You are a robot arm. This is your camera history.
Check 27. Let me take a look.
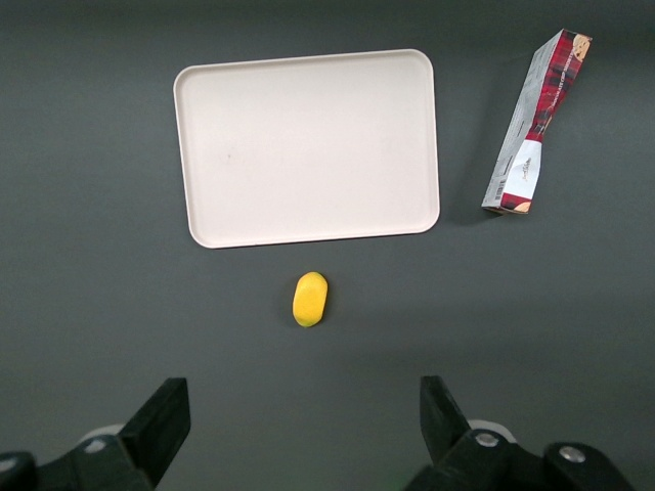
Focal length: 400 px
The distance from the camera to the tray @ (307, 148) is 577 millimetres.
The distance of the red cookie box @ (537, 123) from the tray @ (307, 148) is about 318 millimetres.
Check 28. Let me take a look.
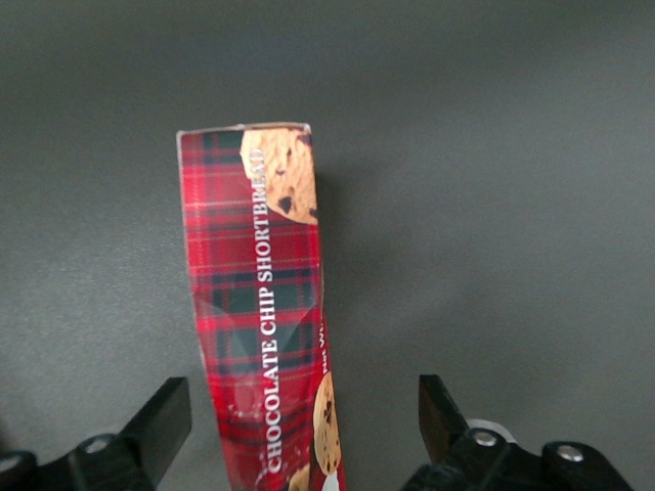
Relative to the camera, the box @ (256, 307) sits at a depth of 120 millimetres.
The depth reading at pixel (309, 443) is 131 millimetres.
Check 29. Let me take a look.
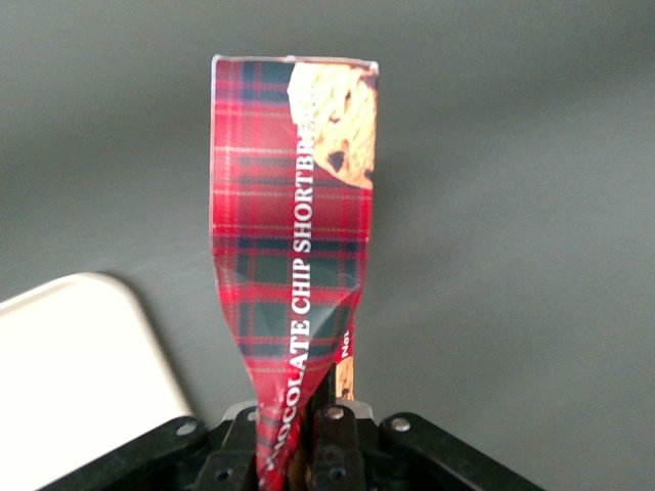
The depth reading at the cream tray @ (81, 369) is 245 millimetres.
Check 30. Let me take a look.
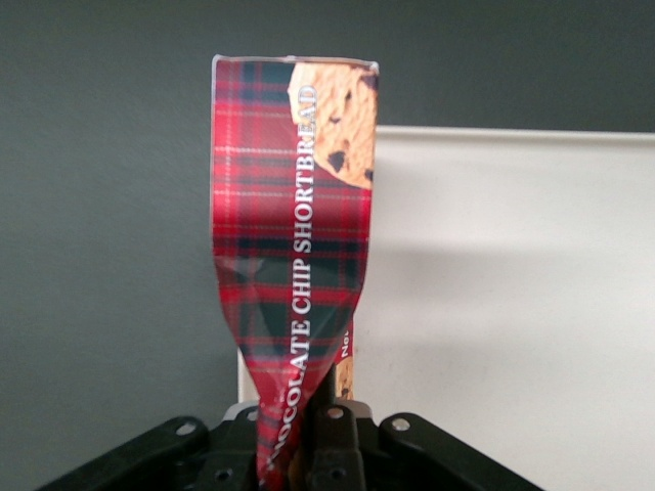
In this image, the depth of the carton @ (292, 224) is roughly 98 millimetres.
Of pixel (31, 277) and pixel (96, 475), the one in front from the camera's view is pixel (96, 475).
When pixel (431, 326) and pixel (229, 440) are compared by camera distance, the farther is pixel (431, 326).
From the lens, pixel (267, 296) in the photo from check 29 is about 100 millimetres away.
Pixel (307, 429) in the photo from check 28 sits 129 millimetres from the camera.
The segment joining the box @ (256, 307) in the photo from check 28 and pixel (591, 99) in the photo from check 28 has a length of 247 millimetres.
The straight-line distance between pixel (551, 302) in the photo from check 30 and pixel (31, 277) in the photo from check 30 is 340 millimetres.
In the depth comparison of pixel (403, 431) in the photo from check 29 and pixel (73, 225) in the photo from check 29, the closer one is pixel (403, 431) in the photo from check 29.
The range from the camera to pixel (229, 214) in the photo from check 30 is 98 millimetres.
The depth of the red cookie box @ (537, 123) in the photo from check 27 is 534 millimetres.
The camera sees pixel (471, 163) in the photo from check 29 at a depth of 276 millimetres.
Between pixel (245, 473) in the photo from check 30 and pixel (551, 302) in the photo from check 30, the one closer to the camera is pixel (245, 473) in the photo from check 30.
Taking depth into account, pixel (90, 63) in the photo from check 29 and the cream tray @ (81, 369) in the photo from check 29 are 194 millimetres apart.
